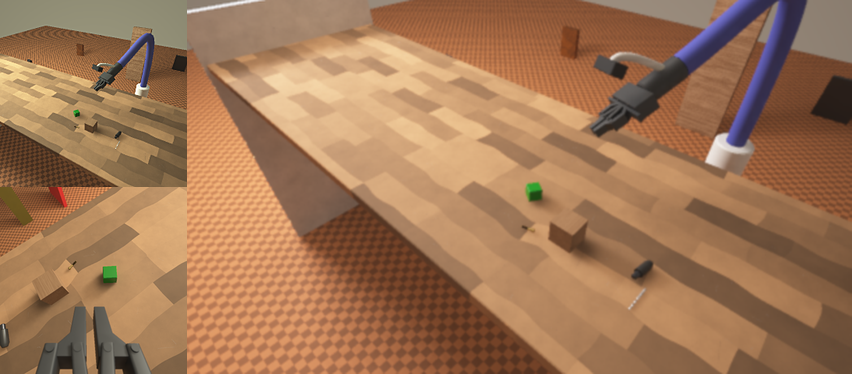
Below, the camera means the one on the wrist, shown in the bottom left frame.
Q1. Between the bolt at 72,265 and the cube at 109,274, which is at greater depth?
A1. bolt

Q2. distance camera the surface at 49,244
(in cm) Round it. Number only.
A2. 34

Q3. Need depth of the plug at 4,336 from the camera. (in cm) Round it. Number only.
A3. 24

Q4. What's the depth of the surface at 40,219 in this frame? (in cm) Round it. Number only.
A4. 166

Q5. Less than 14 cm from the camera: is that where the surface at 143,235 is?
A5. no

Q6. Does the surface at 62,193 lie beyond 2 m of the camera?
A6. no

